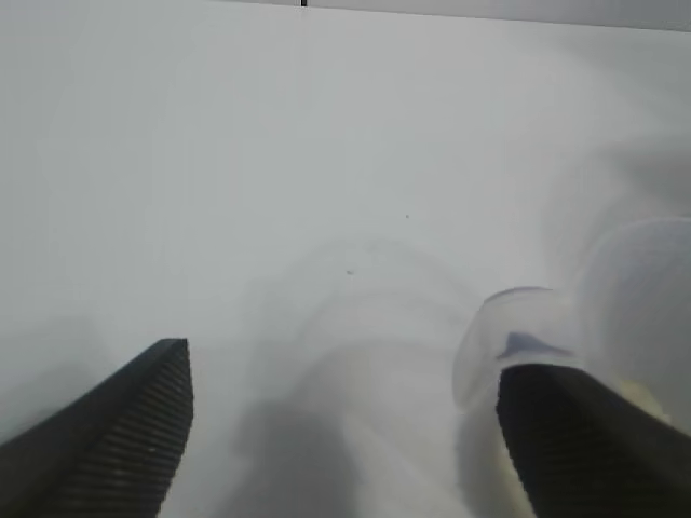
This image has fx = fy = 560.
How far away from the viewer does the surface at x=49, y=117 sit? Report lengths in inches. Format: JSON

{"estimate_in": 10.4}

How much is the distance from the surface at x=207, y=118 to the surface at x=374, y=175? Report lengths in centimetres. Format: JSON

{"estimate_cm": 8.9}

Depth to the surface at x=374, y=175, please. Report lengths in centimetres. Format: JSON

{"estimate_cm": 26.5}

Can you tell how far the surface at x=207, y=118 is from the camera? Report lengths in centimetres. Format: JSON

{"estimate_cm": 27.7}

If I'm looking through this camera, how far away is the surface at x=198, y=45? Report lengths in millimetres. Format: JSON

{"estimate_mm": 315}

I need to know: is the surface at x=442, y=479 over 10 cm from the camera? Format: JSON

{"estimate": true}

